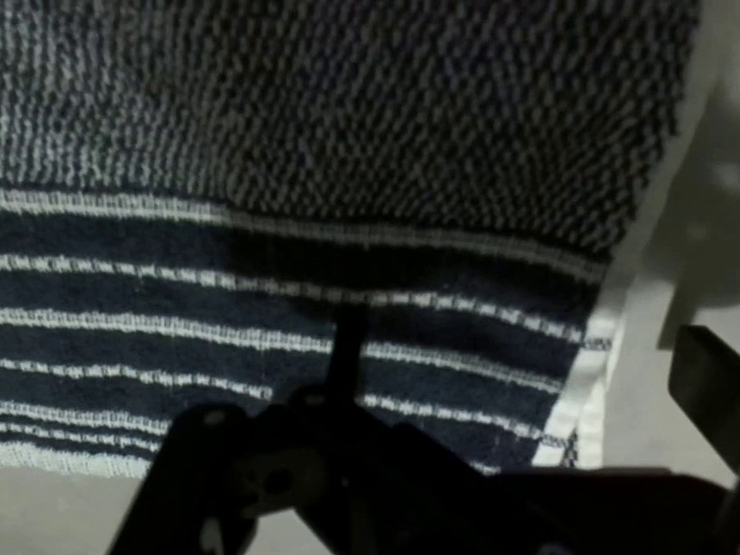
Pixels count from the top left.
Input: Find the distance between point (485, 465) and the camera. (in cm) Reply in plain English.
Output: The camera is 17.4 cm from point (485, 465).
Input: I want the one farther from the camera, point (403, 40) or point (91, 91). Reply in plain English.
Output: My answer is point (91, 91).
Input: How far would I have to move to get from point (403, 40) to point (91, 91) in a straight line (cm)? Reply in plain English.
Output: Just about 7.1 cm.
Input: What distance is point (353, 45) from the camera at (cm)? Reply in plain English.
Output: The depth is 11.3 cm.
